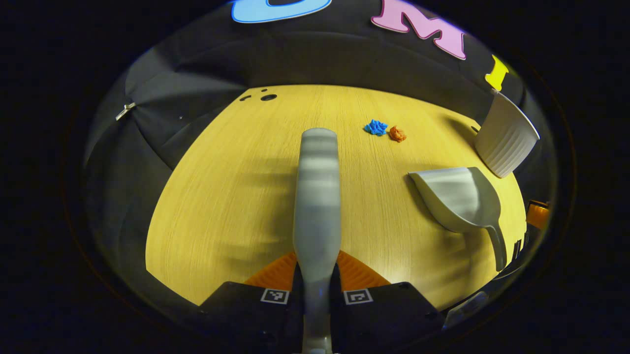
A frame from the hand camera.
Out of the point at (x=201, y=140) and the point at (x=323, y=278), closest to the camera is the point at (x=323, y=278).
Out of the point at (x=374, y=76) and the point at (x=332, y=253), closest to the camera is the point at (x=332, y=253).
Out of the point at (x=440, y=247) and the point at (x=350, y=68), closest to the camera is the point at (x=440, y=247).
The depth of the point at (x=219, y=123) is 0.35 meters.
